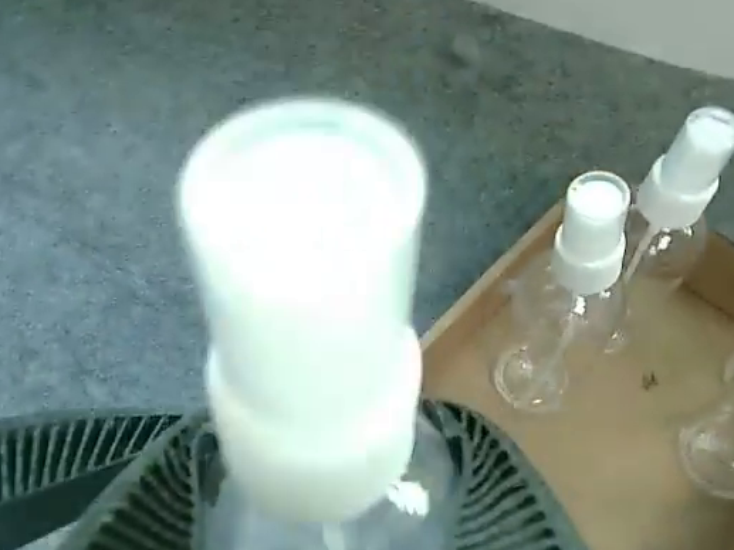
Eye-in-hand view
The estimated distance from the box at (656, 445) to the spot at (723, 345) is 64 millimetres.
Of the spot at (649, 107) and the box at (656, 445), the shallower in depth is the box at (656, 445).
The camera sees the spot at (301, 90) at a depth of 425 millimetres.
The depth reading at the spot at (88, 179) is 399 millimetres.
